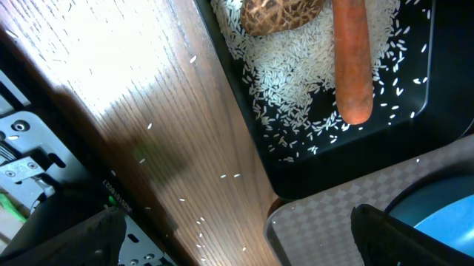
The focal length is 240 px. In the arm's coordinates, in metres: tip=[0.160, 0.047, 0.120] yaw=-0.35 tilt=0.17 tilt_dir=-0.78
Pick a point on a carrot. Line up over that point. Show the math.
Carrot: pixel (354, 99)
Spot straight below the gripper: (214, 95)
Gap right in the picture ≈ 0.110 m
Gap up in the picture ≈ 0.005 m
Picture right, in the arm's axes = (cos(yaw), sin(yaw)) = (cos(-0.35), sin(-0.35)) = (0.939, -0.343)
Picture up, in the arm's axes = (-sin(yaw), cos(yaw)) = (0.343, 0.939)
Move = gap right × picture right + gap up × picture up = 0.110 × (0.939, -0.343) + 0.005 × (0.343, 0.939) = (0.105, -0.033) m
New position = tip + move = (0.160, 0.047) + (0.105, -0.033) = (0.265, 0.014) m
Length of the move = √(0.105² + (-0.033)²) = 0.110 m
Lined up to begin with (within 0.02 m)? 0.110 ≥ 0.02, so no
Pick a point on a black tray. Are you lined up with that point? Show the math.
Black tray: pixel (371, 148)
Spot straight below the gripper: (214, 95)
Gap right in the picture ≈ 0.155 m
Gap up in the picture ≈ -0.056 m
Picture right, in the arm's axes = (cos(yaw), sin(yaw)) = (cos(-0.35), sin(-0.35)) = (0.939, -0.343)
Picture up, in the arm's axes = (-sin(yaw), cos(yaw)) = (0.343, 0.939)
Move = gap right × picture right + gap up × picture up = 0.155 × (0.939, -0.343) + (-0.056) × (0.343, 0.939) = (0.126, -0.106) m
New position = tip + move = (0.160, 0.047) + (0.126, -0.106) = (0.286, -0.059) m
Length of the move = √(0.126² + (-0.106)²) = 0.165 m
Lined up (within 0.02 m)? 0.165 ≥ 0.02, so no
